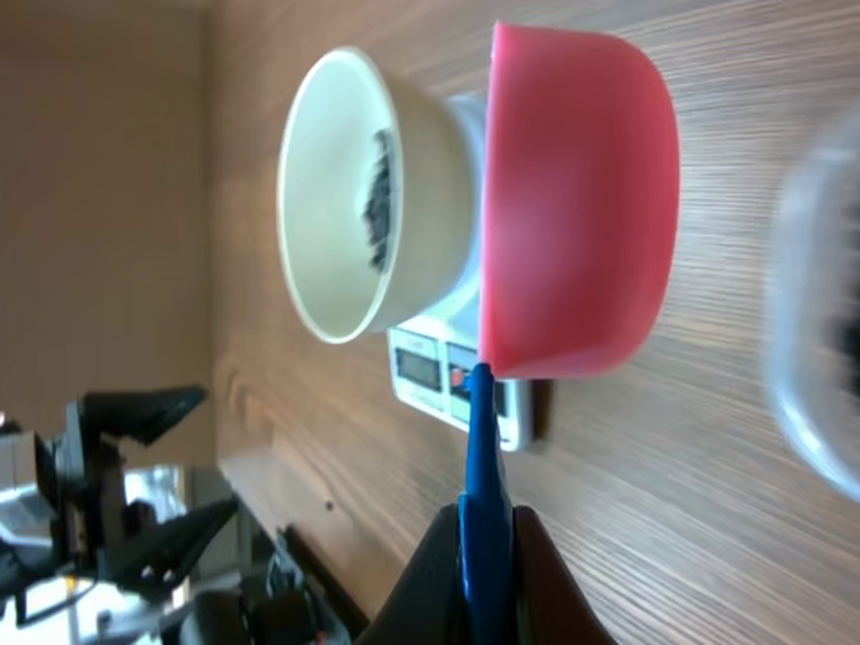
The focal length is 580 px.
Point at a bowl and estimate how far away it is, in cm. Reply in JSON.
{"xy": [375, 178], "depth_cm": 41.2}
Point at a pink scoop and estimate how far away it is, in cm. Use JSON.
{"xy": [581, 171], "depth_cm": 11.3}
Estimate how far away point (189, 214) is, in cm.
98.0
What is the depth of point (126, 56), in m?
0.895
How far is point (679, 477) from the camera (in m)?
0.285
